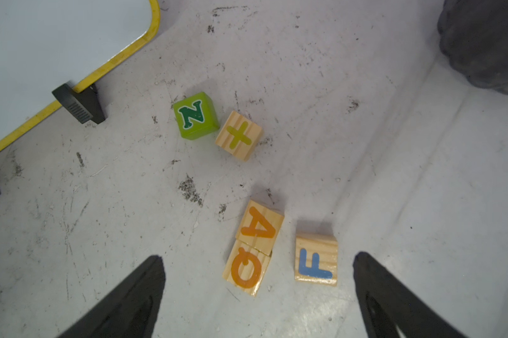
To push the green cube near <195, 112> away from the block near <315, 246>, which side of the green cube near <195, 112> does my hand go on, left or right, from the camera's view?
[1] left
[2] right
[2] right
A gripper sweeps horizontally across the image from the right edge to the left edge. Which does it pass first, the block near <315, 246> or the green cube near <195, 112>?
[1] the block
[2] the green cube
[1] the block
